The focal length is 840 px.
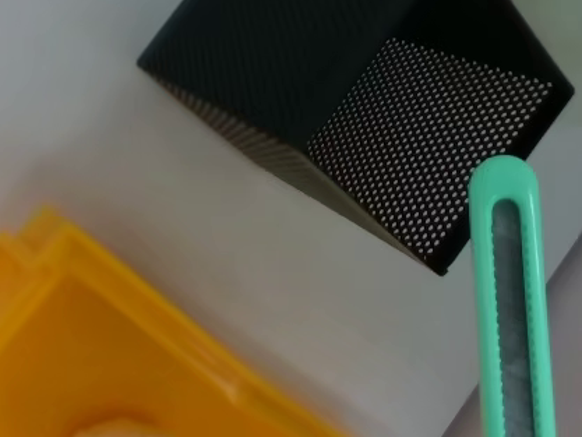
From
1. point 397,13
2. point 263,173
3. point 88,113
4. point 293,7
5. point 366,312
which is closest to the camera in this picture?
point 397,13

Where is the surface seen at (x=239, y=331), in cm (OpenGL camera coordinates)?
(-2.1, -4.7, -35.4)

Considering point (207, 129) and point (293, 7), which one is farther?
point (207, 129)

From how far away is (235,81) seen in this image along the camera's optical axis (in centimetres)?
24.5

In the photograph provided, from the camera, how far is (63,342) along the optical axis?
30.9 cm

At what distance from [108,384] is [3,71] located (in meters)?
0.123

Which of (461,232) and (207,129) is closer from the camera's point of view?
(461,232)

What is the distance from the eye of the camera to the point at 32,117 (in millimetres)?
280

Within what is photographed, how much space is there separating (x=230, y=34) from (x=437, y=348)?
0.224 meters

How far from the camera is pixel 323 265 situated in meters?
0.366

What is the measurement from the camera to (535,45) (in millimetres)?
238

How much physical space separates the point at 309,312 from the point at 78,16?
0.162 m

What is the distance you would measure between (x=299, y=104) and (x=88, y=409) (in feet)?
0.544

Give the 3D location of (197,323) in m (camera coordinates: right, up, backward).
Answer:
(-0.037, -0.042, -0.342)

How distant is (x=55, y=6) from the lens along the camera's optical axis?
271 millimetres

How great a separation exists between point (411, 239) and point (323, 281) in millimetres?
114

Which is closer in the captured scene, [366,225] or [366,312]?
[366,225]

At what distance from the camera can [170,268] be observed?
1.071 ft

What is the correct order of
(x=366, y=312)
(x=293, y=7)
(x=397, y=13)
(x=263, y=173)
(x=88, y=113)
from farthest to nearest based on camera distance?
1. (x=366, y=312)
2. (x=263, y=173)
3. (x=88, y=113)
4. (x=293, y=7)
5. (x=397, y=13)

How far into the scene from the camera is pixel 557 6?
1.234 ft

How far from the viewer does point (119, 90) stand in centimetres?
29.2

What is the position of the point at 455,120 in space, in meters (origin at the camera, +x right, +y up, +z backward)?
(0.054, 0.032, -0.274)

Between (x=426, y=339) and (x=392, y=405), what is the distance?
0.120 feet
